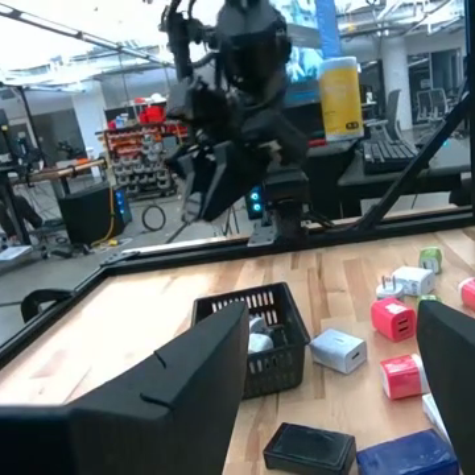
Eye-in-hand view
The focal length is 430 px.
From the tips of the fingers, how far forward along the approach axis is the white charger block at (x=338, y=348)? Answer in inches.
10.3 inches
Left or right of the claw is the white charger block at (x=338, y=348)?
right
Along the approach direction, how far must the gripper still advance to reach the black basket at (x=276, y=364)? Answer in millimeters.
233 millimeters
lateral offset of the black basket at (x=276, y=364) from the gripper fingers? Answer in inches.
left by 1.2 inches
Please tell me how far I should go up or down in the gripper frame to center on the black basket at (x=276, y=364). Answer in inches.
down by 7.3 inches
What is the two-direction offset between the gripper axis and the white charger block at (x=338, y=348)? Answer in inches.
right by 1.2 inches; down by 7.4 inches
